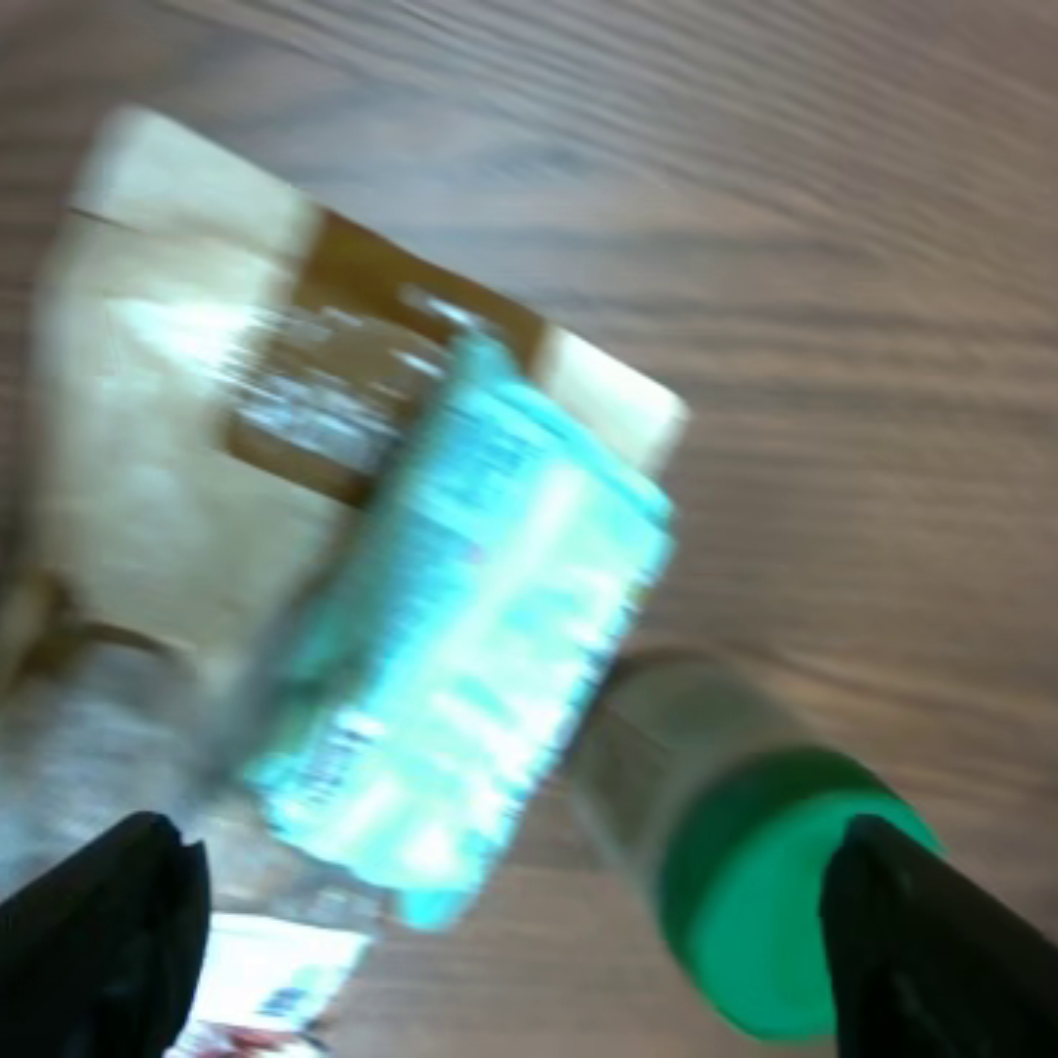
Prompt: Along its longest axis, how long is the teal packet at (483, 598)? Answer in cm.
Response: 11.7 centimeters

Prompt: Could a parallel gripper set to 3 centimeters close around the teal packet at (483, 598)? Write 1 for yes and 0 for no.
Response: 0

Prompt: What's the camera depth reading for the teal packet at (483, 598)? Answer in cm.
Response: 22.0 centimeters

